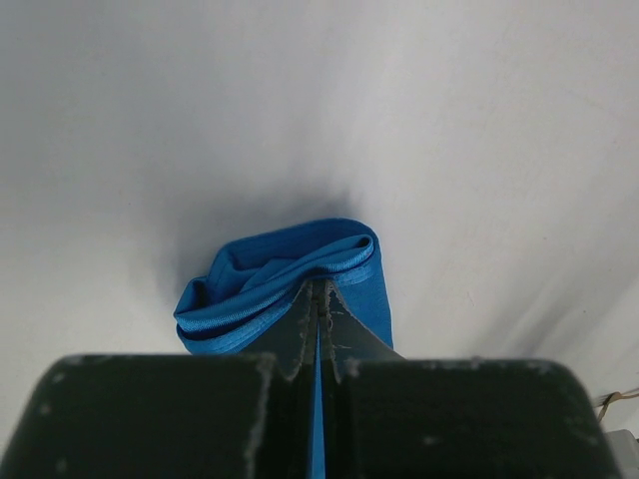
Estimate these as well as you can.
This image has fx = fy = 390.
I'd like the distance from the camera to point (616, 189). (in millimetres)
Approximately 227 mm.
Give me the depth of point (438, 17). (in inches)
Approximately 5.3 in.
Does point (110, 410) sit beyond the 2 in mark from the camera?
Nope.
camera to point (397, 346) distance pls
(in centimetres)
Approximately 23.5 cm.
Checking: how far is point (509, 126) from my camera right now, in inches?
Approximately 6.8 in.
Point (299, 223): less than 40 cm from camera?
Yep.
